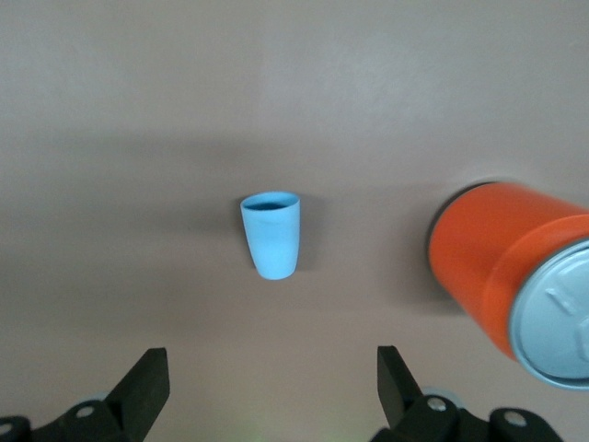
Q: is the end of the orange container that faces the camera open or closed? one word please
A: closed
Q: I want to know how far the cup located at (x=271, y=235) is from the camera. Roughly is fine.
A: The depth of the cup located at (x=271, y=235) is 18 in.
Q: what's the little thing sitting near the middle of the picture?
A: it's a small light blue cup.
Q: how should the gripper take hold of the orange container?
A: firmly around its sides
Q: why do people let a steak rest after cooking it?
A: so it stays juicy when cut
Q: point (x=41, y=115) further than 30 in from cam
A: Nope
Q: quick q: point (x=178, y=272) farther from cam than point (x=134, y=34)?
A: Yep
